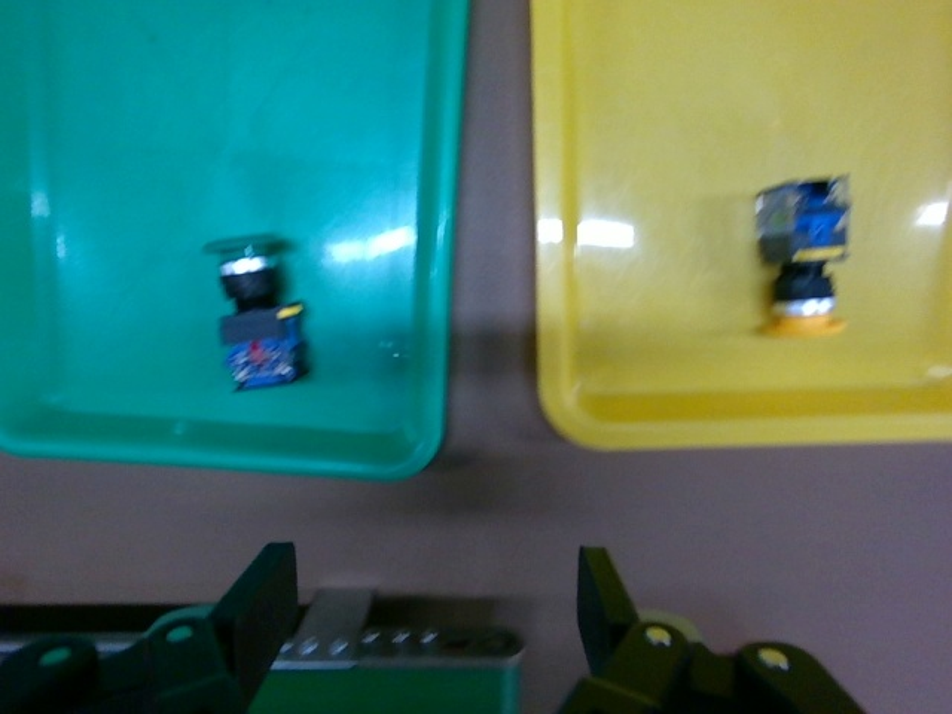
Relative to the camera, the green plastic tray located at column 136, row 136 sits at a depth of 30.9 cm.
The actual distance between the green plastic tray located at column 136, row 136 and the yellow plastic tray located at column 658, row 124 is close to 28.1 cm.
